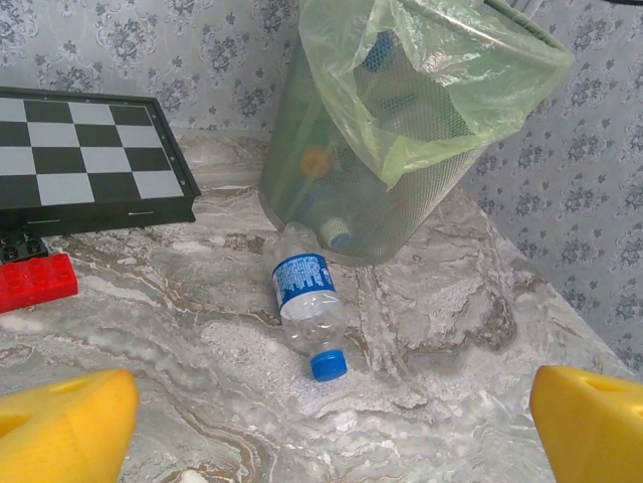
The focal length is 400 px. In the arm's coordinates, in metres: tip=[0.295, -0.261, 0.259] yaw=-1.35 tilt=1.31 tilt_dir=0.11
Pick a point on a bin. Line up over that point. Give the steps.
Bin: pixel (331, 181)
Where the gripper would land: below the image
Error right in the image ≈ 0.051 m
Error up in the image ≈ 0.290 m
Image right, in the arm's axes = (cos(yaw), sin(yaw)) = (cos(-1.35), sin(-1.35)) = (0.219, -0.976)
Image up, in the arm's axes = (-sin(yaw), cos(yaw)) = (0.976, 0.219)
Move = error right · image right + error up · image up = 0.051 · (0.219, -0.976) + 0.290 · (0.976, 0.219) = (0.294, 0.014) m
Goal = tip + move = (0.295, -0.261) + (0.294, 0.014) = (0.589, -0.247) m
Length of the move = √(0.294² + 0.014²) = 0.294 m
Already lined up (within 0.02 m)? 0.294 ≥ 0.02, so no
